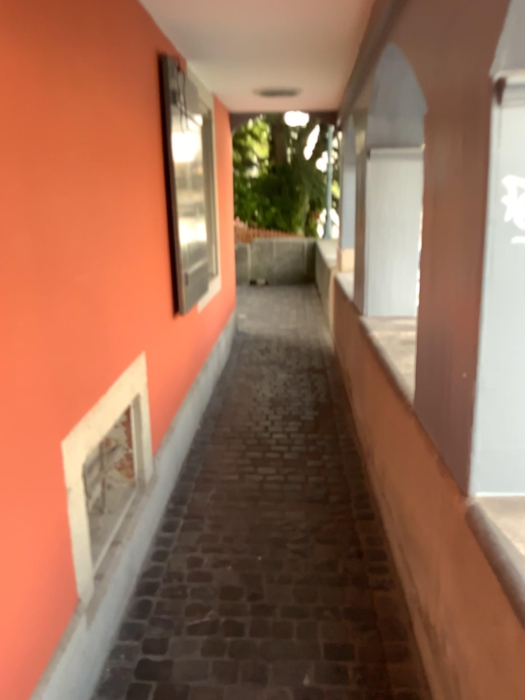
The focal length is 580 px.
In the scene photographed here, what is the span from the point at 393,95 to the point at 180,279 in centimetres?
144

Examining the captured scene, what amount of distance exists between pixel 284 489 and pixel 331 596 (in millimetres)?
800

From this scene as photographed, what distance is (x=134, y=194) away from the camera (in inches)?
91.7

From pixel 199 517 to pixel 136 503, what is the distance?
0.36 meters

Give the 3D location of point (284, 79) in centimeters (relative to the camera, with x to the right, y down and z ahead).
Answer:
(14, -186, 401)

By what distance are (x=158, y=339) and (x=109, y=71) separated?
3.86ft

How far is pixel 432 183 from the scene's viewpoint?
1632 millimetres

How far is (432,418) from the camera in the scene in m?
1.69

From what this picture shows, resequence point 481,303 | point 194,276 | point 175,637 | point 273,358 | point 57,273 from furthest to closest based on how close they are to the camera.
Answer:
point 273,358
point 194,276
point 175,637
point 57,273
point 481,303

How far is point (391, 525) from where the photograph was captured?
2.30 m

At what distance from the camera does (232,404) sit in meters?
3.97

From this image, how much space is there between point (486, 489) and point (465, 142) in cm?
81

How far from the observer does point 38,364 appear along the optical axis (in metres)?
1.41

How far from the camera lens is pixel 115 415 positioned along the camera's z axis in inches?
83.0

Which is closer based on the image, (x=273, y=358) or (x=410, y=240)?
(x=410, y=240)

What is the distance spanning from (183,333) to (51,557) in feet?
6.37

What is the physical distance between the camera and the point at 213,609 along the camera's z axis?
204cm

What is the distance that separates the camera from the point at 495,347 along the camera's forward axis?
1283 mm

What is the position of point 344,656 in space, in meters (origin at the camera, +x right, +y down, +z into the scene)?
(0.26, 0.98, 1.83)

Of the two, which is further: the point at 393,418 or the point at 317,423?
the point at 317,423

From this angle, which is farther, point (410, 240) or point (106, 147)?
point (410, 240)

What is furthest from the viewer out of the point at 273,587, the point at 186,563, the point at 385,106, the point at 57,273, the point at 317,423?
the point at 317,423

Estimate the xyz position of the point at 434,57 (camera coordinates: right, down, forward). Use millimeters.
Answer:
(459, -780, 1550)
